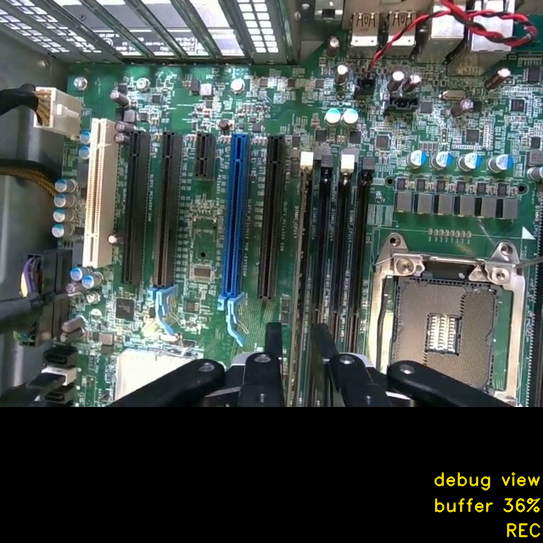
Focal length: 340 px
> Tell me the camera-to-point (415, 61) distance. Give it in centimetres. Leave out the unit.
17.8
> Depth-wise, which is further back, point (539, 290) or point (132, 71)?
point (132, 71)
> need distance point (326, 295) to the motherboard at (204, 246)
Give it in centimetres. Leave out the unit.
7.5
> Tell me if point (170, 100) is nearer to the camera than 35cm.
yes
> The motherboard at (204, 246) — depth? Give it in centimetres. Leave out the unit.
19.7
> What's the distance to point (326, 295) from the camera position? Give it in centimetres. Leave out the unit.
18.5
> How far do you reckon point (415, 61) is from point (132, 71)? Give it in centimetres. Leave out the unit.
16.4
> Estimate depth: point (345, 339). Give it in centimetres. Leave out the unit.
18.4
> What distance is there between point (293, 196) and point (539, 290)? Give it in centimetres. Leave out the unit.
13.7
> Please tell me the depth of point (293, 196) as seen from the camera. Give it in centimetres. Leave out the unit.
19.0
